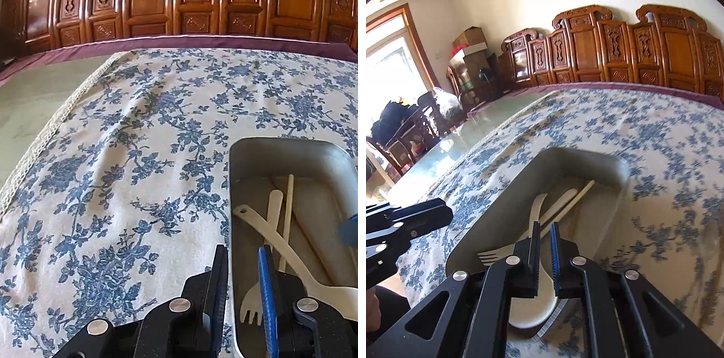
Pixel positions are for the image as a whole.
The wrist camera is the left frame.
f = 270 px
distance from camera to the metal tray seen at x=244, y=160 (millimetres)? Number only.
267
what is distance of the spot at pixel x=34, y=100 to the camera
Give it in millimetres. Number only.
524
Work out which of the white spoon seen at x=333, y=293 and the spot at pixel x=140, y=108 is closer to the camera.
white spoon seen at x=333, y=293
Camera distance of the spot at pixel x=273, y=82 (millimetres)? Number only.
471
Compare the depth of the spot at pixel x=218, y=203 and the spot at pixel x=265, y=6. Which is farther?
spot at pixel x=265, y=6
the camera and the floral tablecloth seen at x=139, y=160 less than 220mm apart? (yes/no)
No.
